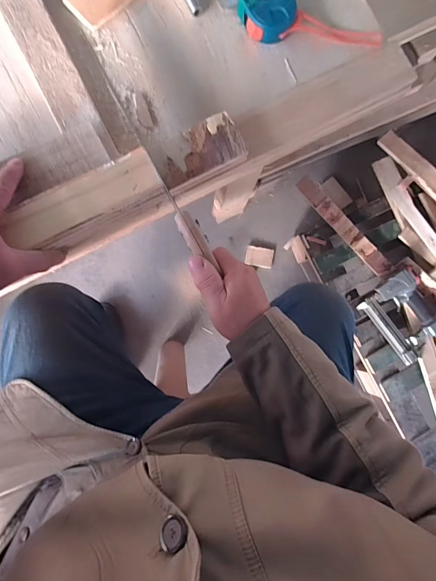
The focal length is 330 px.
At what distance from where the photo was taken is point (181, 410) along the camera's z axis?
16.56 inches

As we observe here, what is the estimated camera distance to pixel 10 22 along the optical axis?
406mm

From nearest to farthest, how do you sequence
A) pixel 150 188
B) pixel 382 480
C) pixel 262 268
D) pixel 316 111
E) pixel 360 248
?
pixel 382 480
pixel 150 188
pixel 316 111
pixel 360 248
pixel 262 268

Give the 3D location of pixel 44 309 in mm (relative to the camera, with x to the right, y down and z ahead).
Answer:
(-277, 29, 536)

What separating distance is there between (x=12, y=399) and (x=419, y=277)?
918mm

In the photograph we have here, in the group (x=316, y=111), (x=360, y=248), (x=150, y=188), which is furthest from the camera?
(x=360, y=248)

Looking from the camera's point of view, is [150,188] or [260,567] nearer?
[260,567]

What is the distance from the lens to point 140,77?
0.43 meters

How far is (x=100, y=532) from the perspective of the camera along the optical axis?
0.817 ft

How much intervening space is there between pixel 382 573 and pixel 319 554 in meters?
0.04

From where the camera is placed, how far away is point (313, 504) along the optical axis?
241mm

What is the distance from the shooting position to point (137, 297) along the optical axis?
99.5 centimetres

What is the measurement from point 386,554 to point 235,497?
0.324 ft

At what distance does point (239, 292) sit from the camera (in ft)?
1.16

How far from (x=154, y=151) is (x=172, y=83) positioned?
0.374ft

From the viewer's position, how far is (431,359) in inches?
34.66

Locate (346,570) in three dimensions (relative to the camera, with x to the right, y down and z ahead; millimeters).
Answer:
(80, 174, 212)

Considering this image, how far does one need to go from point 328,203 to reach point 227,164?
23.66 inches

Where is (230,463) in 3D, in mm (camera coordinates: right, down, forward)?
(9, 135, 265)

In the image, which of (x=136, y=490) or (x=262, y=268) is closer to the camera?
(x=136, y=490)

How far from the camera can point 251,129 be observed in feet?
1.36

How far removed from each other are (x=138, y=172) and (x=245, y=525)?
0.34 metres

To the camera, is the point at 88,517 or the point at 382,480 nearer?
the point at 88,517
